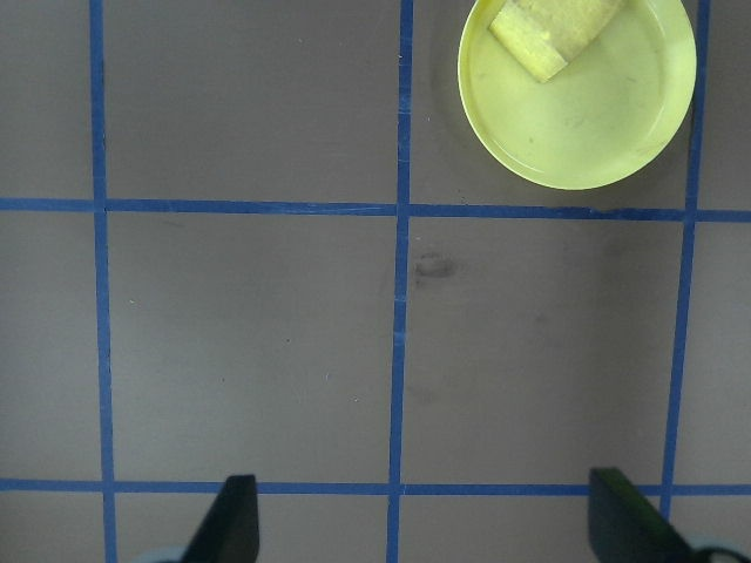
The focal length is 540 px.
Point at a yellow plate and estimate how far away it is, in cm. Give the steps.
Position in the image: (582, 129)
Edge pixels: (461, 95), (691, 95)
Apparent size = 691 - 461 = 230 px
True size ≈ 17.8 cm
Depth = focal length · true size / apparent size = 540 · 17.8 / 230 = 41.8 cm
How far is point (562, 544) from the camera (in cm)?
47.2
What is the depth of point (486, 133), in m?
0.423
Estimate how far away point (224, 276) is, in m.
0.440
